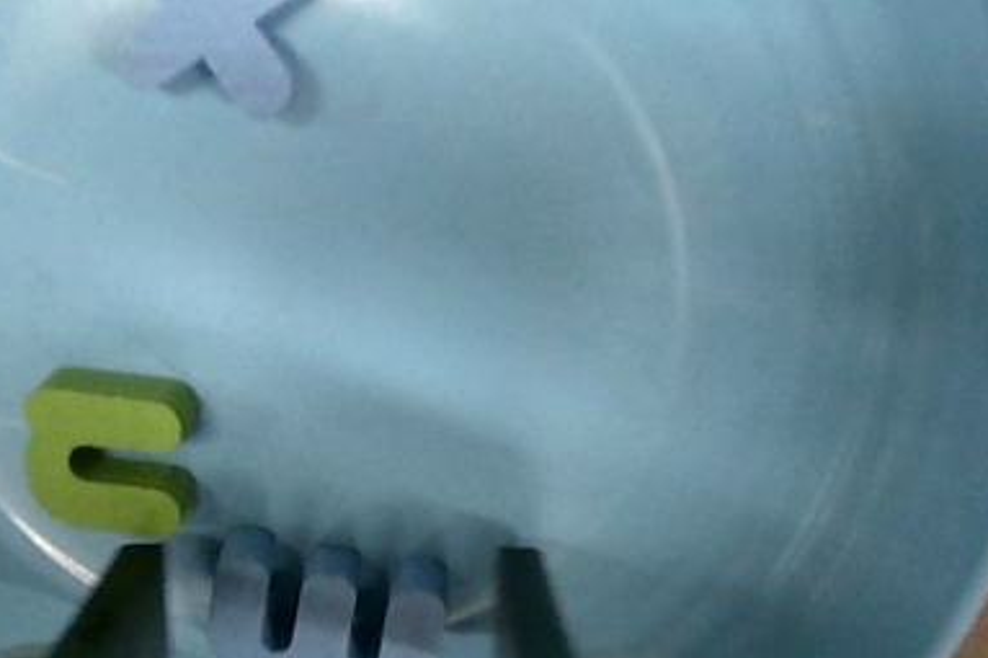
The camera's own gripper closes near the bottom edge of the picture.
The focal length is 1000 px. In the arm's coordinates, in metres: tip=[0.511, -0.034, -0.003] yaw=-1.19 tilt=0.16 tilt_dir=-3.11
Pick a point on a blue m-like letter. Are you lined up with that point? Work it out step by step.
Blue m-like letter: pixel (328, 620)
Spot straight below the gripper: (327, 634)
Error right in the image ≈ 0.001 m
Error up in the image ≈ 0.007 m
Image right, in the arm's axes = (cos(yaw), sin(yaw)) = (cos(-1.19), sin(-1.19)) = (0.372, -0.928)
Image up, in the arm's axes = (-sin(yaw), cos(yaw)) = (0.928, 0.372)
Move = error right * image right + error up * image up = 0.001 * (0.372, -0.928) + 0.007 * (0.928, 0.372) = (0.007, 0.002) m
Goal = tip + move = (0.511, -0.034) + (0.007, 0.002) = (0.518, -0.032) m
Distance to move = sqrt(0.007^2 + 0.002^2) = 0.007 m
Lined up (within 0.02 m)? 0.007 < 0.02, so yes
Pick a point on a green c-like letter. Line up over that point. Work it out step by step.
Green c-like letter: pixel (58, 468)
Spot straight below the gripper: (327, 634)
Error right in the image ≈ -0.038 m
Error up in the image ≈ 0.034 m
Image right, in the arm's axes = (cos(yaw), sin(yaw)) = (cos(-1.19), sin(-1.19)) = (0.372, -0.928)
Image up, in the arm's axes = (-sin(yaw), cos(yaw)) = (0.928, 0.372)
Move = error right * image right + error up * image up = -0.038 * (0.372, -0.928) + 0.034 * (0.928, 0.372) = (0.017, 0.048) m
Goal = tip + move = (0.511, -0.034) + (0.017, 0.048) = (0.528, 0.014) m
Distance to move = sqrt(0.017^2 + 0.048^2) = 0.051 m
Lined up before moving (within 0.02 m)? 0.051 >= 0.02, so no
